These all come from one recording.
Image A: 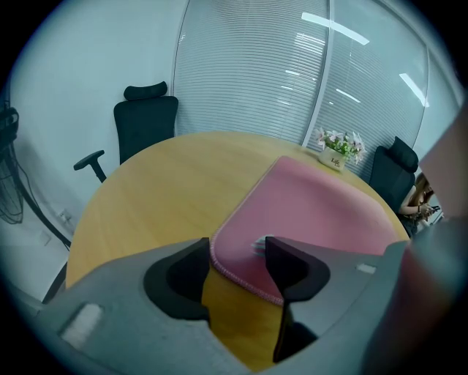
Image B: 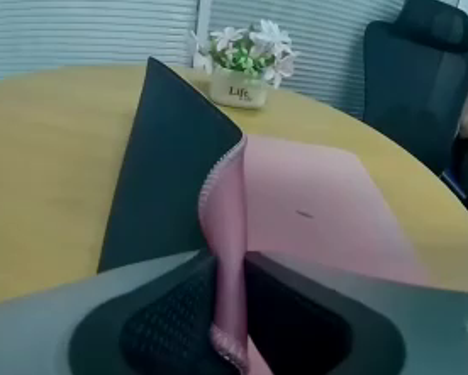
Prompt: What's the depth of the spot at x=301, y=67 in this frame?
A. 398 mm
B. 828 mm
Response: B.

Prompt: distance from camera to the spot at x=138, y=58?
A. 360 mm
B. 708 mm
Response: B.

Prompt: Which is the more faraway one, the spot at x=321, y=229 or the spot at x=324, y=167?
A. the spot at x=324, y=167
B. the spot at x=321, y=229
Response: A.

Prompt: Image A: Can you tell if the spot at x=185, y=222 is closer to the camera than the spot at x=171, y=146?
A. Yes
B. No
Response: A.

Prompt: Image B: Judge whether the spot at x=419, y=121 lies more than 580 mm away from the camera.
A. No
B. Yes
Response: B.

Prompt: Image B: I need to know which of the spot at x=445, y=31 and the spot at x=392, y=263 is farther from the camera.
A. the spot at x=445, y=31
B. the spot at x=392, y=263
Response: A.

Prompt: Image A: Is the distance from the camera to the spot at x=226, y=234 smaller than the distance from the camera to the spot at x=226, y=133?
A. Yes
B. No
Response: A.

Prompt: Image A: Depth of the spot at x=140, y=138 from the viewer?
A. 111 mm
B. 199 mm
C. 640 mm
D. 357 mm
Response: C.

